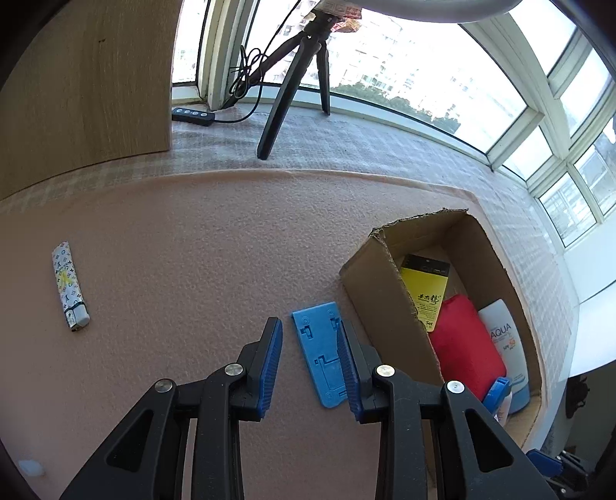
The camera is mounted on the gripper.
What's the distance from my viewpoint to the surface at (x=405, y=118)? 44.8 centimeters
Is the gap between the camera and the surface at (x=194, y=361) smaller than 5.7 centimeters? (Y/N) N
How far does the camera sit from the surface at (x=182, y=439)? 5.5 centimeters
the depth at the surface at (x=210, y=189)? 20.8 centimeters
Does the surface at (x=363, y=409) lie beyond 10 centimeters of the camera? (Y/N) N
